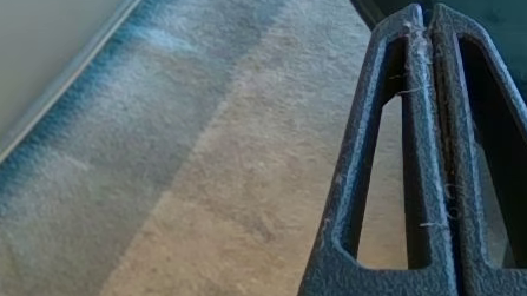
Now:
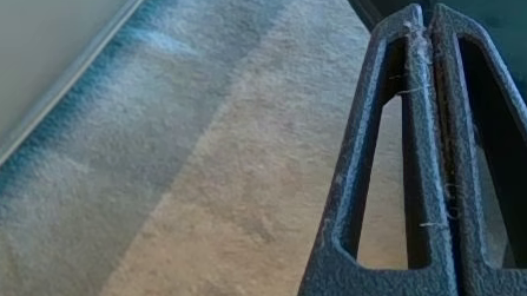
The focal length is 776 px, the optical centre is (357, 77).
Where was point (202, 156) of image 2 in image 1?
[202, 153]
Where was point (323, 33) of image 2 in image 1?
[324, 30]
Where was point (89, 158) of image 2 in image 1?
[88, 156]
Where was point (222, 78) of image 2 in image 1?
[222, 75]
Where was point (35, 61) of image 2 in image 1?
[35, 59]
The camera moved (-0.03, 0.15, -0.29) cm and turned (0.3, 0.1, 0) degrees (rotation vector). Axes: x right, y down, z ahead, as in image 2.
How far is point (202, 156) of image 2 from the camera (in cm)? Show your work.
Match in image 1: (202, 153)
Lens distortion: small
Without the rotation = (202, 153) rotated by (-0.3, -0.1, 0) degrees = (201, 157)
Disparity in x = 201 − 202 = -1 px, too small to triangulate
Depth ≈ 99.5 cm
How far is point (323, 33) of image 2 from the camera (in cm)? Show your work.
Match in image 1: (324, 30)
Lens distortion: small
Without the rotation = (324, 30) rotated by (-0.3, -0.1, 0) degrees = (323, 34)
Disparity in y = 34 − 33 = 1 px, too small to triangulate
Depth ≈ 115.5 cm
